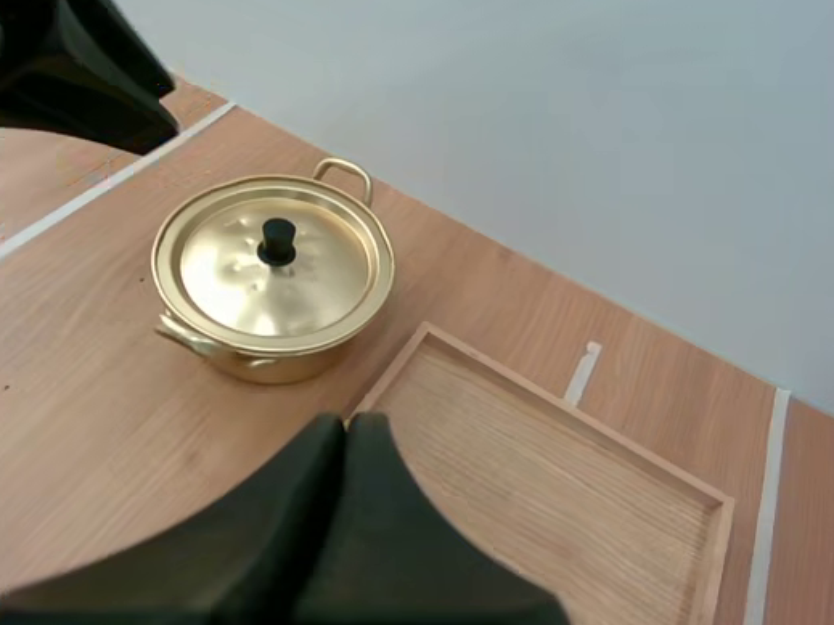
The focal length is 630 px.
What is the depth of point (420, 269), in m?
0.56
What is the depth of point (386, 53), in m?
0.54
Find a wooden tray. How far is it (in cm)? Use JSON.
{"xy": [585, 513], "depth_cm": 42.7}
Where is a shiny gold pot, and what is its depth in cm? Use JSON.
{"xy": [272, 265], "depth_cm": 43.3}
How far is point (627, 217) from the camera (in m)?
0.52
